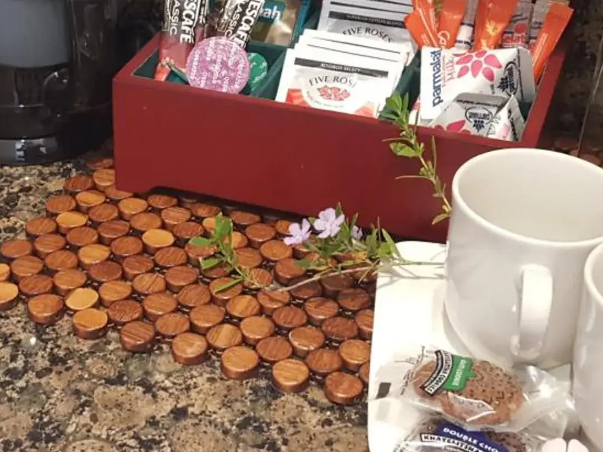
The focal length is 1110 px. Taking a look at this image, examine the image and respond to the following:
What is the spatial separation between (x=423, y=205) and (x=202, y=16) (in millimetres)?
226

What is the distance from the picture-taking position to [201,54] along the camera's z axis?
0.81m

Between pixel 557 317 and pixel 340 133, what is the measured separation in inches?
8.4

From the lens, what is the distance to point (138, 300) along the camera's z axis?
741mm

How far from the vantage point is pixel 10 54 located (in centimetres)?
83

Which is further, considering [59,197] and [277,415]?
[59,197]

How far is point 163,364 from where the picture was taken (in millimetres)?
698

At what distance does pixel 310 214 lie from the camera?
2.67 feet

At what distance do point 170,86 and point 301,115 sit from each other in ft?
0.33

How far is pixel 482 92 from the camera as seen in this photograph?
0.80 m

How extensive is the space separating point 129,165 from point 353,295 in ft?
0.67

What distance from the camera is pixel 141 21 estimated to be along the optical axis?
0.99 metres

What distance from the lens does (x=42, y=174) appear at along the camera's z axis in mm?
870

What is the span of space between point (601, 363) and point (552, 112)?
38cm

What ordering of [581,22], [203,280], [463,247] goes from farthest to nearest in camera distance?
[581,22], [203,280], [463,247]

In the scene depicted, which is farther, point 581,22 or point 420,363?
point 581,22

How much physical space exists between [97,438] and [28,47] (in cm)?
33

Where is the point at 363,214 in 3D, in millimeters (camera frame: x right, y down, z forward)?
(43, -9, 798)

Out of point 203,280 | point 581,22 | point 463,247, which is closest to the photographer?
point 463,247

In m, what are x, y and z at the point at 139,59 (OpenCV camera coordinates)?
(-0.12, -0.13, 0.83)

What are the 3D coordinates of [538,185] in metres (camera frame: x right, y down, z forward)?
(0.14, -0.03, 0.68)

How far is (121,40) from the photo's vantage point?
95 cm

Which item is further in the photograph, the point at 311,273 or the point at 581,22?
the point at 581,22
